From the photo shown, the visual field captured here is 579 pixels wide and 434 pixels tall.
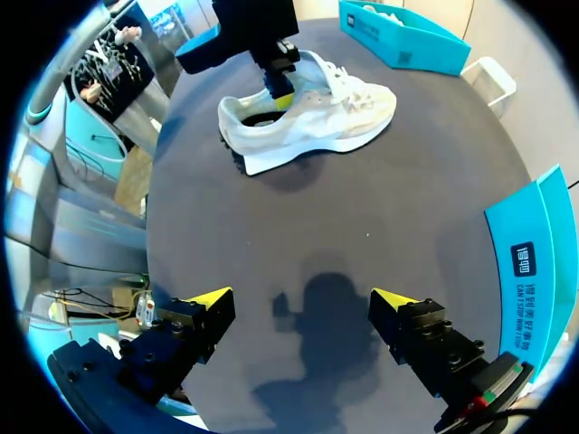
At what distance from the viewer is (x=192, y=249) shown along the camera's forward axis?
10.90 inches

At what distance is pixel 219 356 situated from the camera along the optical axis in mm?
229

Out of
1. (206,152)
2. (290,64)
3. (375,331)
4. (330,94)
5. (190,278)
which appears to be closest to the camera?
(290,64)

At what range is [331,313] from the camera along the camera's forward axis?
0.231m

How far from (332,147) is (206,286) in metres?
0.289

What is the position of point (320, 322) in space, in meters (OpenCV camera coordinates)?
(0.025, 0.134, 0.230)

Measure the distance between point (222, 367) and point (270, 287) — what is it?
0.174m

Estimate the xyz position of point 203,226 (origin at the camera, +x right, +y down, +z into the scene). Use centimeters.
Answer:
(-16.3, 0.7, 28.4)

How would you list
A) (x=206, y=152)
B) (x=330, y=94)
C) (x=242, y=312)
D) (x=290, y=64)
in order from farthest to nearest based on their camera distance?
1. (x=206, y=152)
2. (x=242, y=312)
3. (x=330, y=94)
4. (x=290, y=64)

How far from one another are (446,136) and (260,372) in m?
0.533

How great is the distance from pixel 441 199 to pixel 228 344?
0.407 metres

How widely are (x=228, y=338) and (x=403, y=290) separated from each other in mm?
267

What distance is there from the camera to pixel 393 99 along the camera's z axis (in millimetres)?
239

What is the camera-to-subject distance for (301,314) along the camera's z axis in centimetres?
23.5

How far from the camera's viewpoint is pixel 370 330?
0.218 meters

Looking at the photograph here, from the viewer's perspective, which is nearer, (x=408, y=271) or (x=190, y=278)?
(x=408, y=271)

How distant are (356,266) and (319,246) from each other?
5.7 centimetres

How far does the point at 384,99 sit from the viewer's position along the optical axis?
235 millimetres

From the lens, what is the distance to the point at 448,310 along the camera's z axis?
0.671 feet

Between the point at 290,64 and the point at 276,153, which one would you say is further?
the point at 276,153

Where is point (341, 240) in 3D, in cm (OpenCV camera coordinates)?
(5.3, 2.4, 25.3)

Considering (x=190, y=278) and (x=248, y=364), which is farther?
(x=190, y=278)

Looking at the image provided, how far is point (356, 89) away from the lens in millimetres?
213
